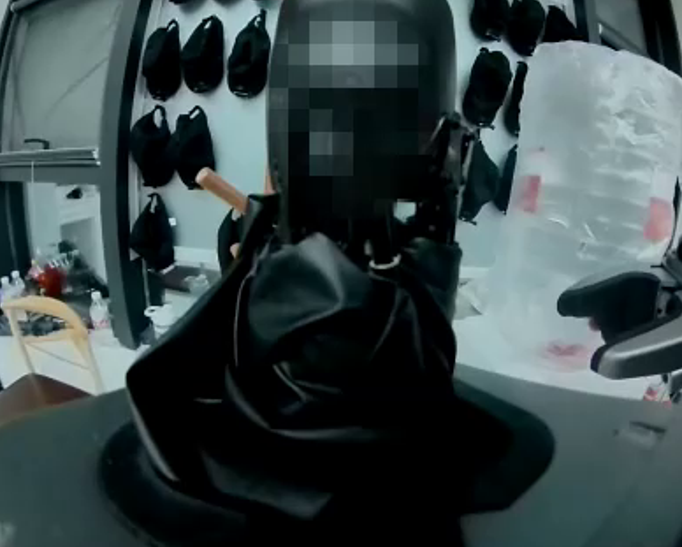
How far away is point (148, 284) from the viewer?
3.021ft

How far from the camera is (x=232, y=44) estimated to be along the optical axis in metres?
0.62

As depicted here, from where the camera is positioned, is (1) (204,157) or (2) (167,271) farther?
(2) (167,271)

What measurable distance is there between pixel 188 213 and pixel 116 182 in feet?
0.86

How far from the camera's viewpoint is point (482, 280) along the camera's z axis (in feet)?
1.64

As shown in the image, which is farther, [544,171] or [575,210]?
[544,171]

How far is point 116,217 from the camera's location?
69.8 centimetres

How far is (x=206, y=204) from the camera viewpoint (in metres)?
0.81

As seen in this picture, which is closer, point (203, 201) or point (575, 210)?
point (575, 210)

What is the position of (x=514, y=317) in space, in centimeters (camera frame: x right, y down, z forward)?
(27.7, 7.8, 39.0)

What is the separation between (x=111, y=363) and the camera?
2.541 feet

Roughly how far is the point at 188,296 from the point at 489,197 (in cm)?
124.4

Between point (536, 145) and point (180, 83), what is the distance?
1.00 m

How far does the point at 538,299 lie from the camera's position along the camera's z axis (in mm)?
336

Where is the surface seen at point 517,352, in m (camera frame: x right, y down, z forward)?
(0.279, 0.133, 0.381)

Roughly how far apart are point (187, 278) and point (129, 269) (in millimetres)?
265

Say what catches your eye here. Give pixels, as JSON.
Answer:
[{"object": "umbrella", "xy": [317, 373]}]

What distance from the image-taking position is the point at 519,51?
653 millimetres
